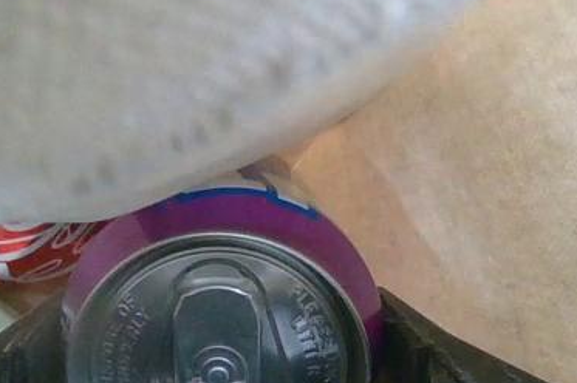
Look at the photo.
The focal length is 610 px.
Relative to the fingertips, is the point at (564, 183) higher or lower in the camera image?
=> The point at (564, 183) is higher in the camera image.
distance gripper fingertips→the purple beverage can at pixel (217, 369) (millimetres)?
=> 43 mm from the fingertips.
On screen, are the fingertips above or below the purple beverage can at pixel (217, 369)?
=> The fingertips appear above the purple beverage can at pixel (217, 369) in the picture.
